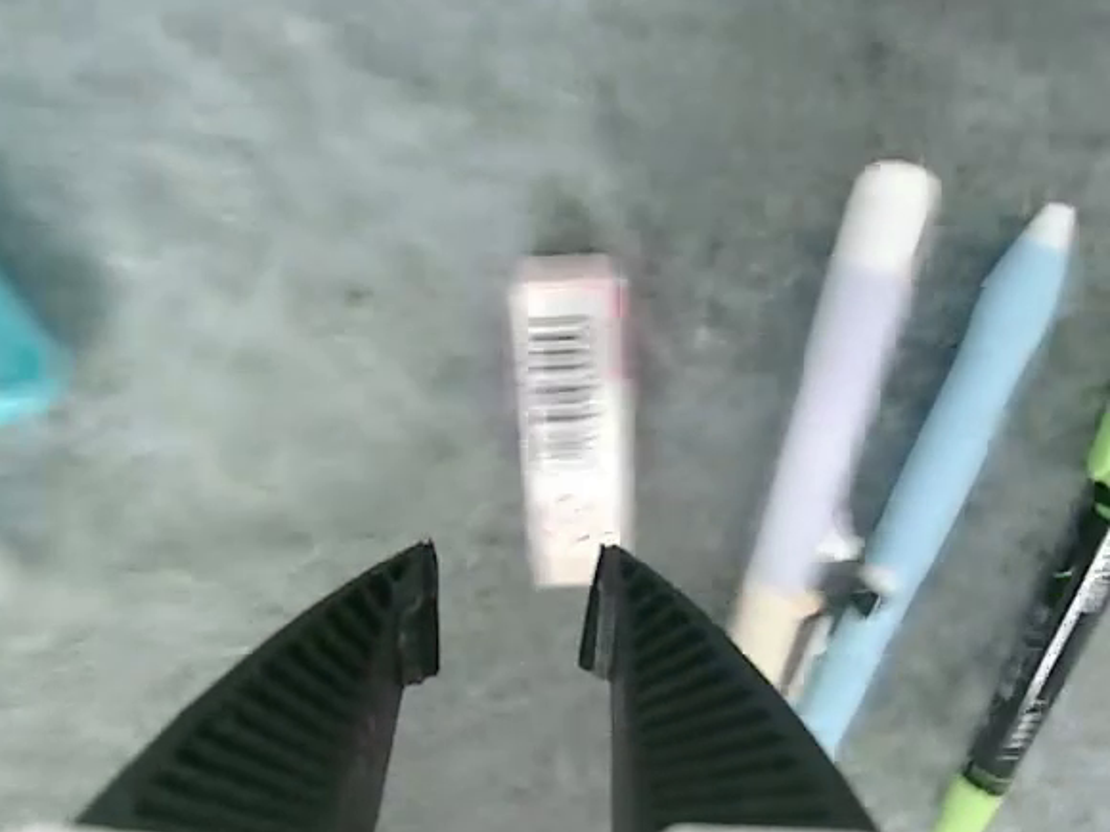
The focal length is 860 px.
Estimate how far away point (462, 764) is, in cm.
20.6
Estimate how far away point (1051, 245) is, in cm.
13.9
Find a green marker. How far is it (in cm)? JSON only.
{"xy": [1034, 679], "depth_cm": 17.6}
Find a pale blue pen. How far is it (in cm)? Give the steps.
Position in the image: (952, 452)
Opposite edges: (908, 461), (971, 489)
Size in pixels = √((971 − 908)² + (489 − 461)²) = 69 px
Physical size ≈ 1.2 cm
Depth = focal length × physical size / size in pixels = 860 × 1.2 / 69 = 15.0 cm
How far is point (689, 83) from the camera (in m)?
0.14
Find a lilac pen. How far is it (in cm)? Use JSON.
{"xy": [843, 394], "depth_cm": 14.9}
